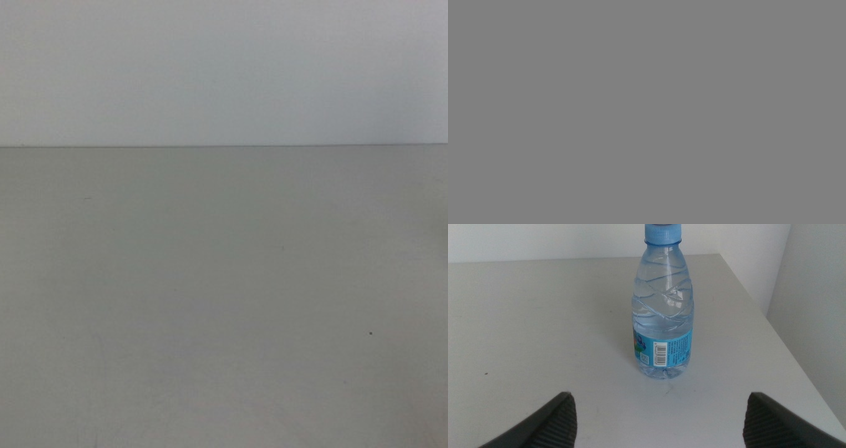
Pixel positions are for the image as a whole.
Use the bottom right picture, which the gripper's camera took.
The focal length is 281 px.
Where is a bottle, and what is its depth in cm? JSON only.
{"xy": [663, 311], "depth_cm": 26.6}
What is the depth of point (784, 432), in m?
0.087
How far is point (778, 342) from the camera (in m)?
0.384
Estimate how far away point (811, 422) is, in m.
0.277
